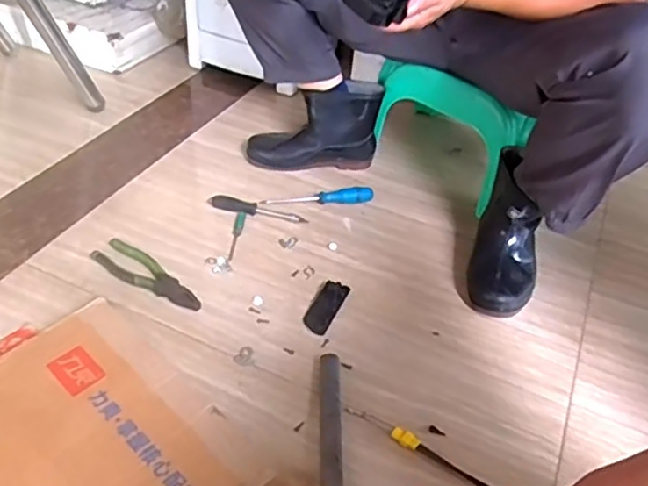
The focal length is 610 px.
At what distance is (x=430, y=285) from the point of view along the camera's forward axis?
0.934 metres

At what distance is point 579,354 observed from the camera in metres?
0.857

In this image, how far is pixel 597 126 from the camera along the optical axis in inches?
26.21

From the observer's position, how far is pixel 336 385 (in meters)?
0.774

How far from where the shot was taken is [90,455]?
669mm

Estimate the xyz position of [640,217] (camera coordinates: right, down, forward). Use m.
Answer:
(0.580, -0.046, 1.124)

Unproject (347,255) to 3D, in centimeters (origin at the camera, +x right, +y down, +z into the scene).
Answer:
(3.7, 2.0, 97.2)

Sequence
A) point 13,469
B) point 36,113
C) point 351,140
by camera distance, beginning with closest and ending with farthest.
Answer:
point 13,469 < point 351,140 < point 36,113

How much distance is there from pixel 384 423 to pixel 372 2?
1.621ft

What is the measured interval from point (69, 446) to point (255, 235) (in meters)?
0.429

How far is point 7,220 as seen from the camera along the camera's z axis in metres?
0.985

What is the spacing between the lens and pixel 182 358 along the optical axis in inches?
31.17

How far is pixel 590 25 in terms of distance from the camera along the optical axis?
2.176 feet

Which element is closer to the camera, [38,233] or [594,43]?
[594,43]

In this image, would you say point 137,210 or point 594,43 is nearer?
point 594,43

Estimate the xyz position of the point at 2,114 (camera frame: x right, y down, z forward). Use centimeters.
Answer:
(-64.6, -25.8, 123.2)

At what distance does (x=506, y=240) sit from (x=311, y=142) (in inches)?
14.89

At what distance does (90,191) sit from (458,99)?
2.127 ft

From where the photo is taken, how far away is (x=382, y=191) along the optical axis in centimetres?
109.4

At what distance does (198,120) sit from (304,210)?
15.24 inches

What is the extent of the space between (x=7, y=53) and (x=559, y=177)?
1.238 metres

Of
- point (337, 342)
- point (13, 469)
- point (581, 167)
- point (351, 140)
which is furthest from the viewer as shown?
point (351, 140)

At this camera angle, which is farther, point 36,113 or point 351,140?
point 36,113
